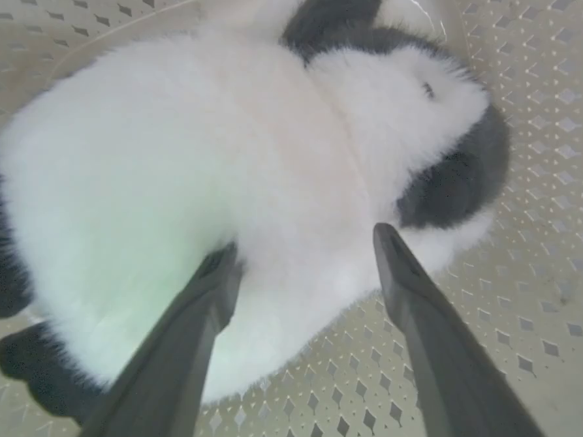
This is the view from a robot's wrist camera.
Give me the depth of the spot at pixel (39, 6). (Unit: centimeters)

14.5 cm

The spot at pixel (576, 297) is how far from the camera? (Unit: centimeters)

13.0 cm

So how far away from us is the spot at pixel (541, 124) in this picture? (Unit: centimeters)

14.0 cm

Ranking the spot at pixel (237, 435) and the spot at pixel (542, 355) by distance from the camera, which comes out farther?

the spot at pixel (237, 435)

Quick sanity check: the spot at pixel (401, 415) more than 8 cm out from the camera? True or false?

true

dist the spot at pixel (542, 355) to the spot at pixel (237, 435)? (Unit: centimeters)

14.5 cm

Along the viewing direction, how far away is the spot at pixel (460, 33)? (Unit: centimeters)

16.5 cm

